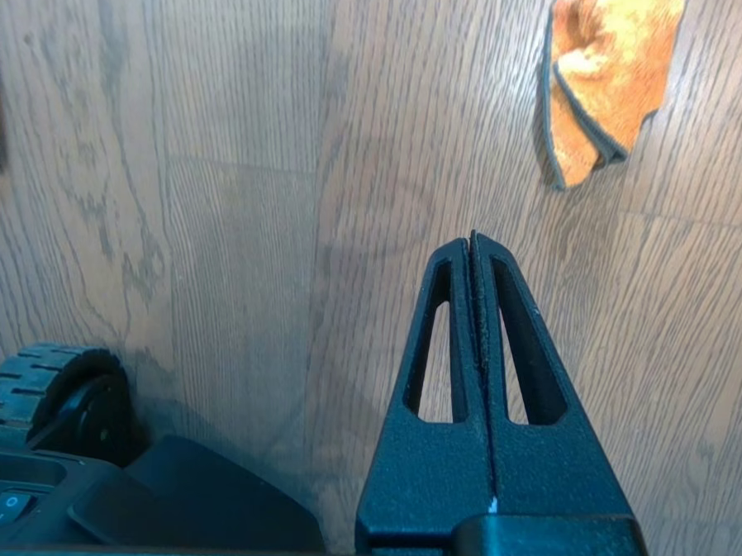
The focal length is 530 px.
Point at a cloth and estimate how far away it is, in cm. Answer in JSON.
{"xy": [606, 76], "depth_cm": 34.9}
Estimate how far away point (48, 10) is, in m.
0.41
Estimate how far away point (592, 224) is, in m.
0.44
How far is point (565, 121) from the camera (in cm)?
38.6
